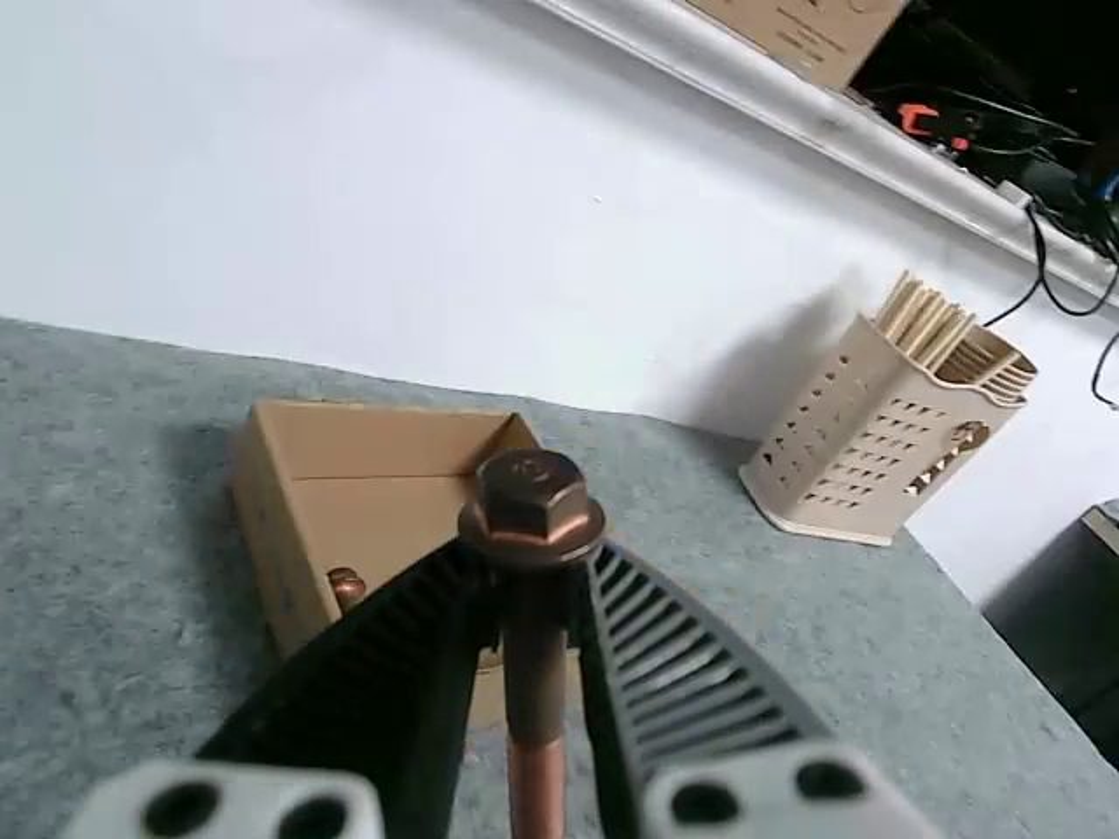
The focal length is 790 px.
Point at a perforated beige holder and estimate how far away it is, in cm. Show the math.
Position in the image: (883, 437)
Endpoints: (778, 525), (977, 324)
Span in pixels = sqrt((977 - 778)^2 + (525 - 324)^2) = 283 px
Real span ≈ 20.6 cm
Distance from the camera = focal length * real span / span in pixels = 790 * 20.6 / 283 = 57.5 cm
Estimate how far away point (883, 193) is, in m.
0.565
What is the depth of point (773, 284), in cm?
58.4
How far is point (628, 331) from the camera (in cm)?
56.0
